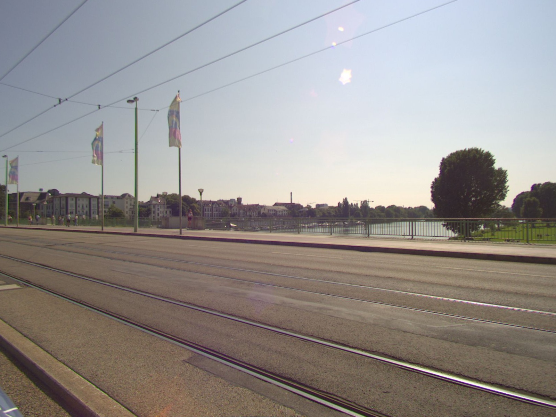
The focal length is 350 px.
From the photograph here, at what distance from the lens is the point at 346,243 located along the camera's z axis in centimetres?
1636

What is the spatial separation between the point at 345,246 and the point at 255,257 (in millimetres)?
4923

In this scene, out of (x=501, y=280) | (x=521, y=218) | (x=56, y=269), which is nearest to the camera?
(x=501, y=280)

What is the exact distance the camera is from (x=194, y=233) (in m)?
26.1

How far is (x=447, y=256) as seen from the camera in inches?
512

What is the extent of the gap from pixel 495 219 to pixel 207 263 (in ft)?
45.8

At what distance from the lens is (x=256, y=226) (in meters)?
25.8

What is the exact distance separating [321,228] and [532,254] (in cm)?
1187

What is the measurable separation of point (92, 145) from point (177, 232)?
37.2 feet

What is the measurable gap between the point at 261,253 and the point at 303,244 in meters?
3.47

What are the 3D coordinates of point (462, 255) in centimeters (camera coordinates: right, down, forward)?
(654, 162, 1277)

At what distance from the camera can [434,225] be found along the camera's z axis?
18251 millimetres

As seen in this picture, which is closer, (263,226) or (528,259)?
(528,259)

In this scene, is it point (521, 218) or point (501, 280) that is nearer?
point (501, 280)

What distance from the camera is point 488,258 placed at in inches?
483

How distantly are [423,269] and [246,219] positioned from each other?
17.8 metres

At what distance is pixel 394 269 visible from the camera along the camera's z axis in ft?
31.4

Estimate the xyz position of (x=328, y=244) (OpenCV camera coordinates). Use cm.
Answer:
(234, 163, 1629)

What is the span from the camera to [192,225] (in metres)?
30.0

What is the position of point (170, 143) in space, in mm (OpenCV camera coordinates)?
(-7216, -4218, 22818)

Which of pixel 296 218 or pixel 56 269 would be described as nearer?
pixel 56 269

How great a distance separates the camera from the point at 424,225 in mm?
18655

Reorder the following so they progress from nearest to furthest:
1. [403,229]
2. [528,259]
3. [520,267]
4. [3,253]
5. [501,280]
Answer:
[501,280]
[520,267]
[528,259]
[3,253]
[403,229]
